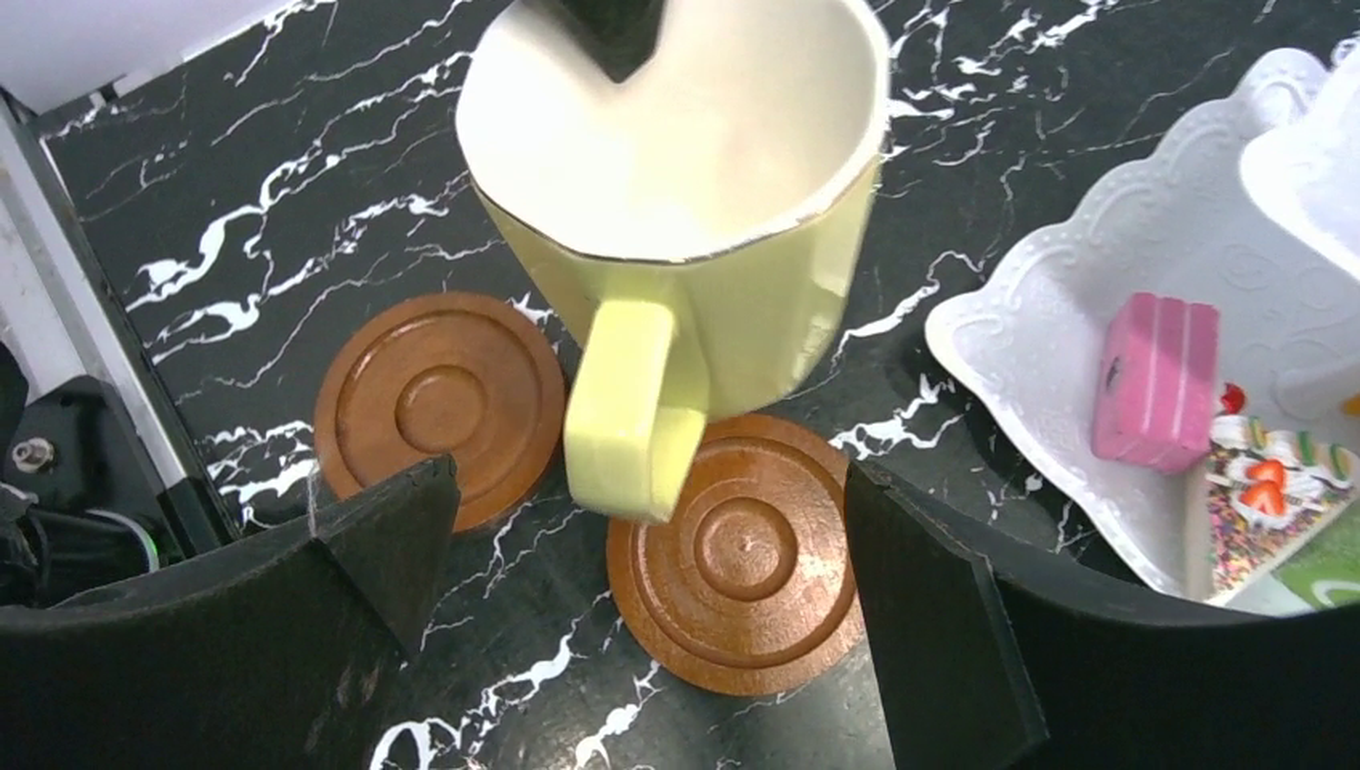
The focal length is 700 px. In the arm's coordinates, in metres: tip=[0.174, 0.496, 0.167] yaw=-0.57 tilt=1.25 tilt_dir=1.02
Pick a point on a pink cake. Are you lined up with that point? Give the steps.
Pink cake: pixel (1158, 361)
Where the gripper would land if it went straight down: (644, 474)
Offset right in the image ~ 0.192 m
Offset up in the image ~ 0.070 m
Image right, in the arm's axes = (cos(yaw), sin(yaw)) = (cos(-0.57), sin(-0.57)) = (0.842, -0.540)
Image up, in the arm's axes = (-sin(yaw), cos(yaw)) = (0.540, 0.842)
Move = offset right * image right + offset up * image up = 0.192 * (0.842, -0.540) + 0.070 * (0.540, 0.842) = (0.199, -0.045) m
Goal = tip + move = (0.174, 0.496) + (0.199, -0.045) = (0.373, 0.451) m
Distance to move = sqrt(0.199**2 + (-0.045)**2) = 0.204 m
Lined up (within 0.02 m)? 0.204 >= 0.02, so no
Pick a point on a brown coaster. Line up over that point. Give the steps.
Brown coaster: pixel (728, 578)
Where the gripper would land if it went straight down: (644, 474)
Offset right in the image ~ 0.020 m
Offset up in the image ~ -0.006 m
Image right, in the arm's axes = (cos(yaw), sin(yaw)) = (cos(-0.57), sin(-0.57)) = (0.842, -0.540)
Image up, in the arm's axes = (-sin(yaw), cos(yaw)) = (0.540, 0.842)
Move = offset right * image right + offset up * image up = 0.020 * (0.842, -0.540) + (-0.006) * (0.540, 0.842) = (0.014, -0.016) m
Goal = tip + move = (0.174, 0.496) + (0.014, -0.016) = (0.188, 0.480) m
Distance to move = sqrt(0.014**2 + (-0.016)**2) = 0.021 m
Lined up already (within 0.02 m)? 0.021 >= 0.02, so no
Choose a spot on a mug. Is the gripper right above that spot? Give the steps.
Mug: pixel (677, 183)
Where the gripper would land if it went straight down: (644, 474)
Offset right in the image ~ 0.008 m
Offset up in the image ~ 0.076 m
Image right, in the arm's axes = (cos(yaw), sin(yaw)) = (cos(-0.57), sin(-0.57)) = (0.842, -0.540)
Image up, in the arm's axes = (-sin(yaw), cos(yaw)) = (0.540, 0.842)
Move = offset right * image right + offset up * image up = 0.008 * (0.842, -0.540) + 0.076 * (0.540, 0.842) = (0.048, 0.060) m
Goal = tip + move = (0.174, 0.496) + (0.048, 0.060) = (0.222, 0.556) m
Distance to move = sqrt(0.048**2 + 0.060**2) = 0.077 m
Lined up (within 0.02 m)? 0.077 >= 0.02, so no
